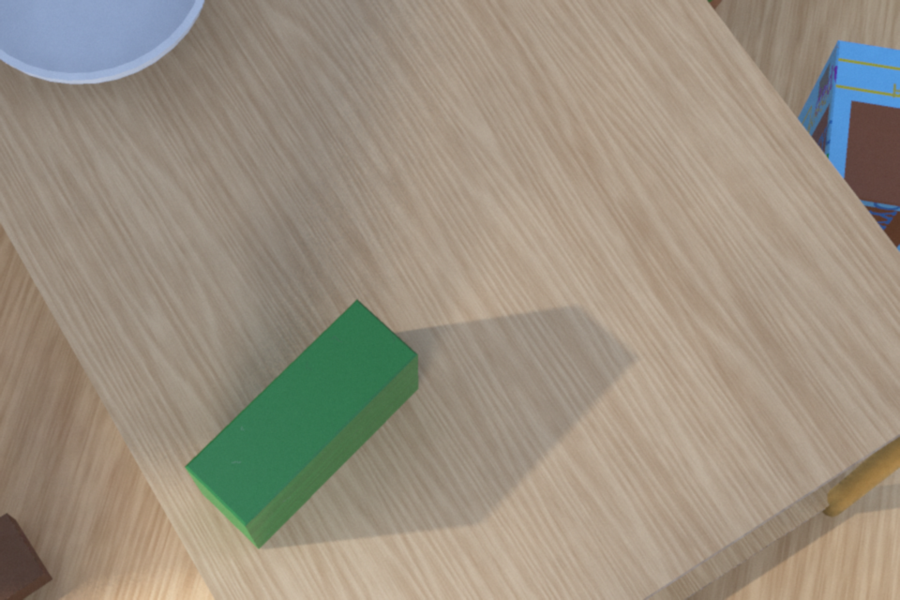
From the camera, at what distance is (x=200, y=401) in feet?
1.783

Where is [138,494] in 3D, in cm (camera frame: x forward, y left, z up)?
(76.8, 15.7, -9.8)

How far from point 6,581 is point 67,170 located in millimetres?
255

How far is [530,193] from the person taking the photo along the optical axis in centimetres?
57.2

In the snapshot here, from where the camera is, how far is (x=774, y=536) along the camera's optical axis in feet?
2.460

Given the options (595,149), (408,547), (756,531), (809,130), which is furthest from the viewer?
(756,531)

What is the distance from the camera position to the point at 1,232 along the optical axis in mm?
813

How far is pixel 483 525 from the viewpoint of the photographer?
0.530 m

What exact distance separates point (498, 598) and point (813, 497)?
0.938 ft

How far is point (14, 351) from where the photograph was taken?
0.792 metres

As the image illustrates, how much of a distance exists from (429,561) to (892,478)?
1.118ft

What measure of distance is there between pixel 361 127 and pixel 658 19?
0.124 metres

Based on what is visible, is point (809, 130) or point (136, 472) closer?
point (809, 130)

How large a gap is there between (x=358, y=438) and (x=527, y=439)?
0.199 ft

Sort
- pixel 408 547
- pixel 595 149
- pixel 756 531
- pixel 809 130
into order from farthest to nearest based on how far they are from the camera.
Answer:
pixel 756 531
pixel 809 130
pixel 595 149
pixel 408 547

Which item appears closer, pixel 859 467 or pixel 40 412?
pixel 859 467

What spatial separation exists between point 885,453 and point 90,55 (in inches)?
14.58

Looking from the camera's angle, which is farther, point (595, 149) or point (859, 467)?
point (859, 467)

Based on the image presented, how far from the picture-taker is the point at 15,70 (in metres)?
0.586

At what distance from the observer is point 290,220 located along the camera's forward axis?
56.7 centimetres

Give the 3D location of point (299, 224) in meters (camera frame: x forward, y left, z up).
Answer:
(0.566, 0.056, 0.028)

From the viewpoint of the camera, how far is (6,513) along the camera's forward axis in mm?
746

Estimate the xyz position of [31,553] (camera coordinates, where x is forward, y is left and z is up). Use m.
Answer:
(0.740, 0.202, -0.123)
